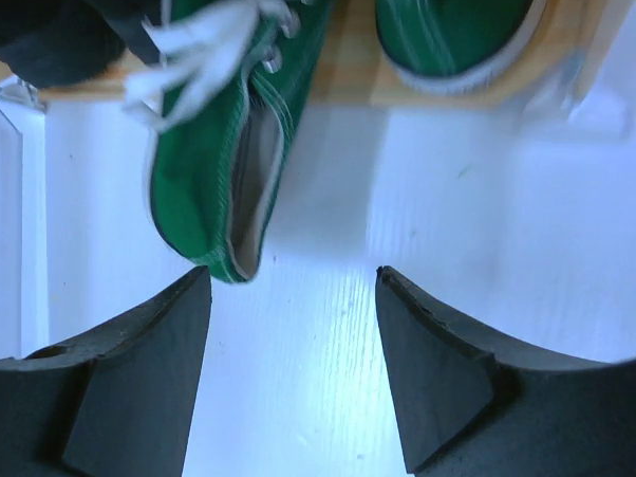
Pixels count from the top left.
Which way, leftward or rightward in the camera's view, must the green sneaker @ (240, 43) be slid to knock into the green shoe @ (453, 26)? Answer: Rightward
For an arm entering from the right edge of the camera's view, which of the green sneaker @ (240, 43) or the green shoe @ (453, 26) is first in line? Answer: The green shoe
